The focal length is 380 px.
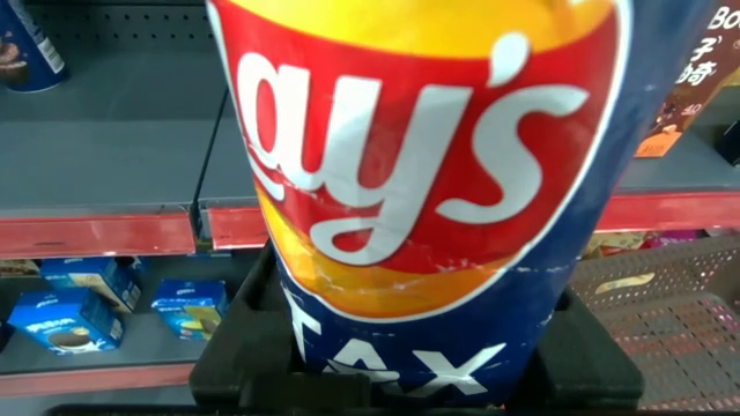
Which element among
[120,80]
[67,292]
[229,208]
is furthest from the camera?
[67,292]

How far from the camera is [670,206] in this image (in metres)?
0.398

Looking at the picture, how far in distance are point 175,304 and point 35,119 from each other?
0.315 meters

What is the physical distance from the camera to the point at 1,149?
1.249 ft

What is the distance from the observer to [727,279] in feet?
1.515

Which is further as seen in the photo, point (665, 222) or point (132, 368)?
point (132, 368)

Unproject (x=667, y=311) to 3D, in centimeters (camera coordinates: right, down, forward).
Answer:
(36.8, 12.8, 45.9)

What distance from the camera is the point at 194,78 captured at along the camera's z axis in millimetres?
465

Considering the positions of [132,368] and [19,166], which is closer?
[19,166]

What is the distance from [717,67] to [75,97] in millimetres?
665

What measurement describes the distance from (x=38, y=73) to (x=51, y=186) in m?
0.180

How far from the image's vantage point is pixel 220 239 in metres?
0.357

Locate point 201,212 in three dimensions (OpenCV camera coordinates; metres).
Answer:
(-0.154, 0.004, 0.346)

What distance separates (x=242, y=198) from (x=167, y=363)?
1.548 ft

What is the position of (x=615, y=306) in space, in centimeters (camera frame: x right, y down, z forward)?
(30.3, 12.2, 45.8)

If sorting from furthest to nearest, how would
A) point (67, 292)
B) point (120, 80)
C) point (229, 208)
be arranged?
1. point (67, 292)
2. point (120, 80)
3. point (229, 208)

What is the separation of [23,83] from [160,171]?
23.2 centimetres

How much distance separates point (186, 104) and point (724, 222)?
622 mm

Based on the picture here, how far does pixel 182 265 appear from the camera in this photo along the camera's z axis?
751mm

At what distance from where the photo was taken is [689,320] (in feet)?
1.479

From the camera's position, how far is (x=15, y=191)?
1.138ft

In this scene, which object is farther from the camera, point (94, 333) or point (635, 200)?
point (94, 333)

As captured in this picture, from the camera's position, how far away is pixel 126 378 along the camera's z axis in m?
0.662
